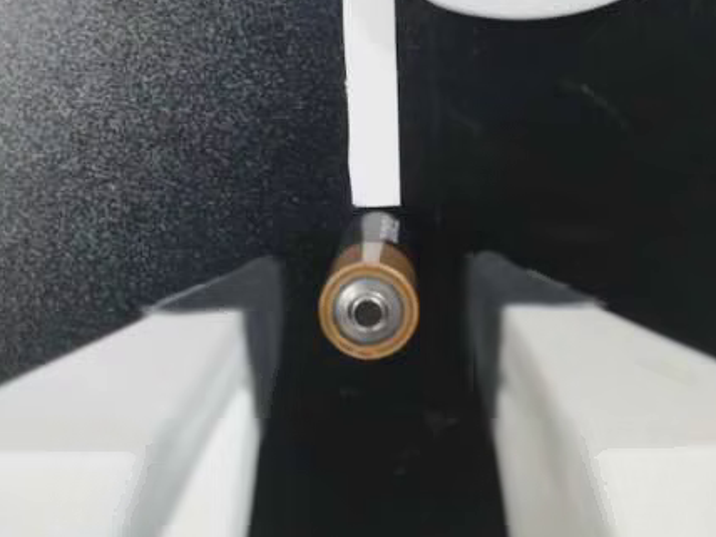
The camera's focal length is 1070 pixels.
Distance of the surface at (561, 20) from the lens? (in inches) Depth: 7.4 in.
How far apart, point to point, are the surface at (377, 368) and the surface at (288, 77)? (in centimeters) 5.7 cm or so.
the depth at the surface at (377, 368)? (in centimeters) It's roughly 20.3 cm from the lens.
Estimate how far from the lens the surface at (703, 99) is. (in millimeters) It's 193 mm away.
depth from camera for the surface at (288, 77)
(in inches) Around 7.6 in.
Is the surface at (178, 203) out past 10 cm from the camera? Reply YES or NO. YES
